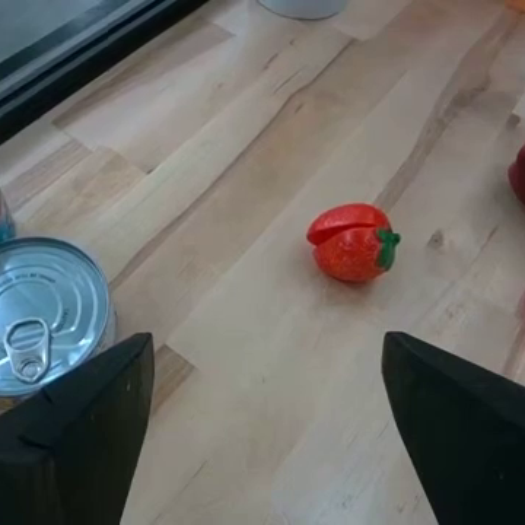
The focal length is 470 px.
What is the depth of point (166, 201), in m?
0.310
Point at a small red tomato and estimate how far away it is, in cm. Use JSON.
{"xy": [356, 241], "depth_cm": 25.8}
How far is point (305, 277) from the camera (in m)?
0.287
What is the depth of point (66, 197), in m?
0.308
